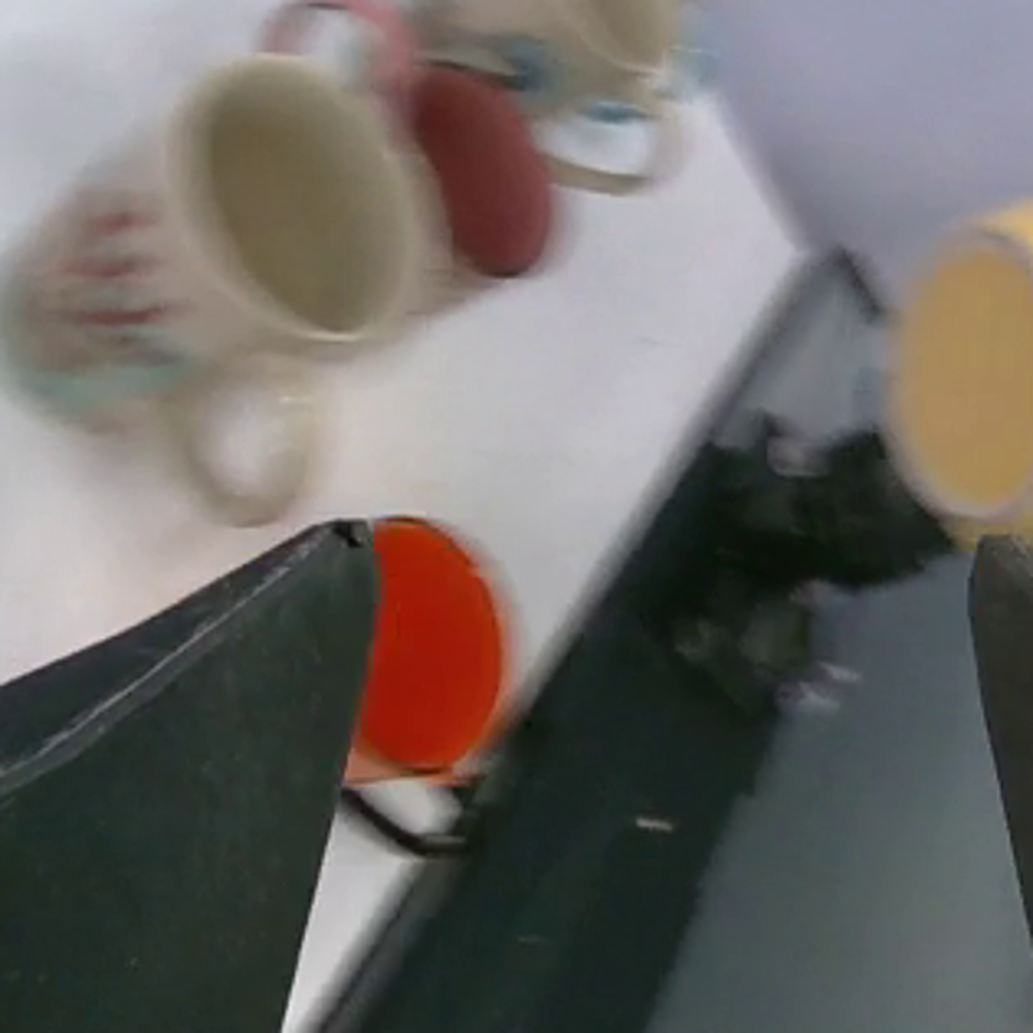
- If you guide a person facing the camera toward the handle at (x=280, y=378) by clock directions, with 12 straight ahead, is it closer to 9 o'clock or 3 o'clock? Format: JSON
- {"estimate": "3 o'clock"}
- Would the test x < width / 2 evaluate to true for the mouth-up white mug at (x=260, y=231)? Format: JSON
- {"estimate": "yes"}
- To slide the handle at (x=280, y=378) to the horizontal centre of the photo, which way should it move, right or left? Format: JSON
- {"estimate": "right"}
